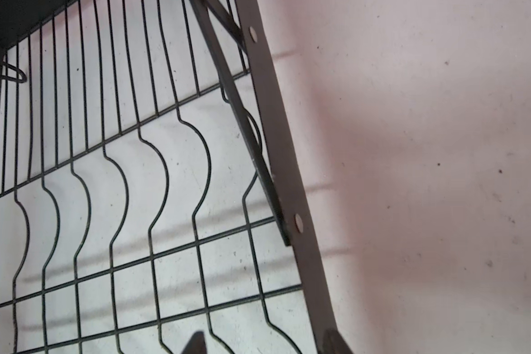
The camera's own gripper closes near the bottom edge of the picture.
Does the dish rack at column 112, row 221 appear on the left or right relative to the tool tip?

left

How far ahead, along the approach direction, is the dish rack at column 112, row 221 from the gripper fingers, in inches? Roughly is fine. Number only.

5

